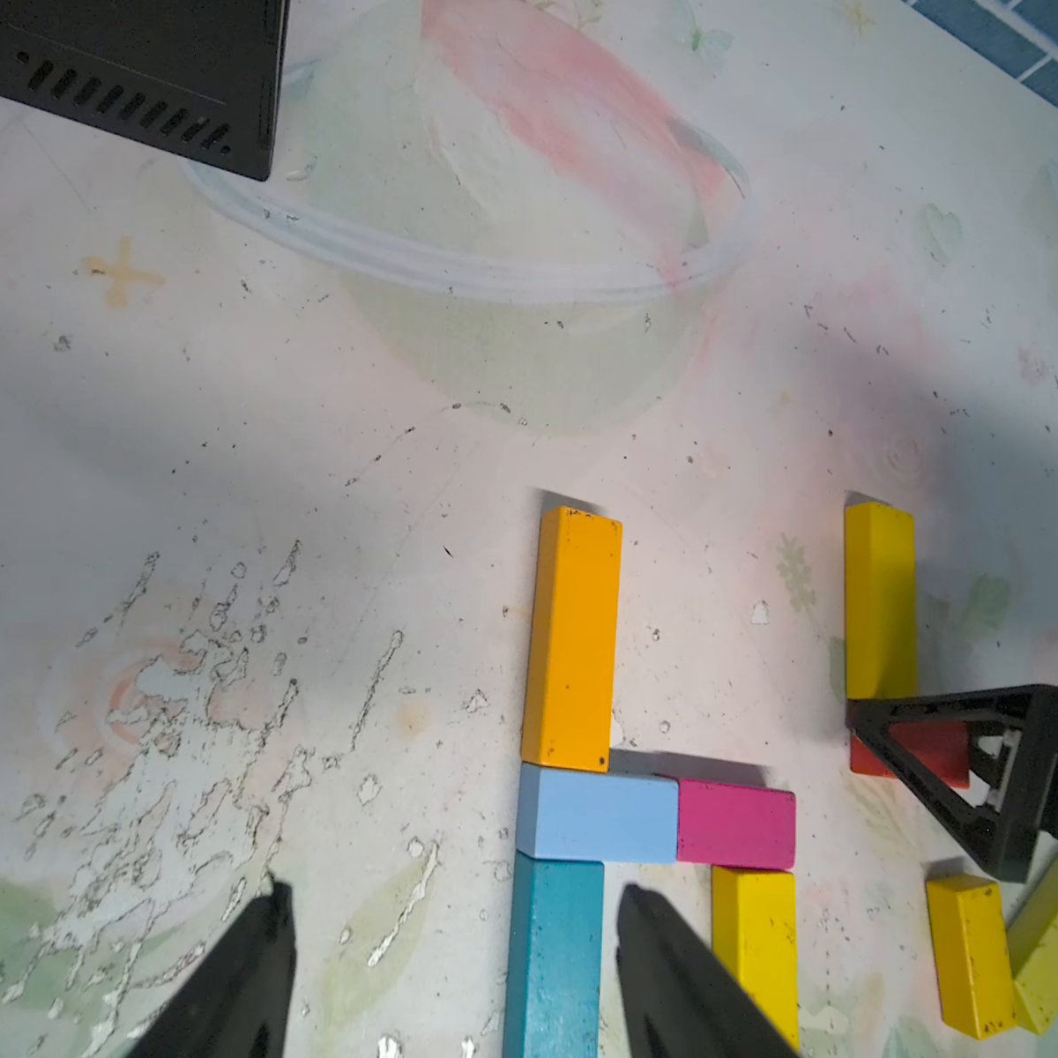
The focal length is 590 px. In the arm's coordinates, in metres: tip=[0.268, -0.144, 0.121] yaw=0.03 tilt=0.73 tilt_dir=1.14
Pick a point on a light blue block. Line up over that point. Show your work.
Light blue block: at (599, 817)
Where the gripper would land: (335, 772)
Error right in the picture ≈ 0.091 m
Error up in the picture ≈ -0.018 m
Picture right, in the arm's axes = (cos(yaw), sin(yaw)) = (cos(0.03), sin(0.03)) = (1.000, 0.030)
Picture up, in the arm's axes = (-sin(yaw), cos(yaw)) = (-0.030, 1.000)
Move = error right · picture right + error up · picture up = 0.091 · (1.000, 0.030) + (-0.018) · (-0.030, 1.000) = (0.092, -0.015) m
Goal = tip + move = (0.268, -0.144) + (0.092, -0.015) = (0.360, -0.159) m
Distance to move = √(0.092² + (-0.015)²) = 0.093 m
Lined up already (within 0.02 m)? 0.093 ≥ 0.02, so no
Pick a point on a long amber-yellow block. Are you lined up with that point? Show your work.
Long amber-yellow block: at (570, 666)
Where the gripper would land: (335, 772)
Error right in the picture ≈ 0.081 m
Error up in the picture ≈ 0.032 m
Picture right, in the arm's axes = (cos(yaw), sin(yaw)) = (cos(0.03), sin(0.03)) = (1.000, 0.030)
Picture up, in the arm's axes = (-sin(yaw), cos(yaw)) = (-0.030, 1.000)
Move = error right · picture right + error up · picture up = 0.081 · (1.000, 0.030) + 0.032 · (-0.030, 1.000) = (0.080, 0.034) m
Goal = tip + move = (0.268, -0.144) + (0.080, 0.034) = (0.348, -0.110) m
Distance to move = √(0.080² + 0.034²) = 0.087 m
Lined up (within 0.02 m)? 0.087 ≥ 0.02, so no
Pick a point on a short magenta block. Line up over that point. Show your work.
Short magenta block: at (734, 821)
Where the gripper would land: (335, 772)
Error right in the picture ≈ 0.152 m
Error up in the picture ≈ -0.025 m
Picture right, in the arm's axes = (cos(yaw), sin(yaw)) = (cos(0.03), sin(0.03)) = (1.000, 0.030)
Picture up, in the arm's axes = (-sin(yaw), cos(yaw)) = (-0.030, 1.000)
Move = error right · picture right + error up · picture up = 0.152 · (1.000, 0.030) + (-0.025) · (-0.030, 1.000) = (0.153, -0.020) m
Goal = tip + move = (0.268, -0.144) + (0.153, -0.020) = (0.421, -0.164) m
Distance to move = √(0.153² + (-0.020)²) = 0.154 m
Lined up already (within 0.02 m)? 0.154 ≥ 0.02, so no
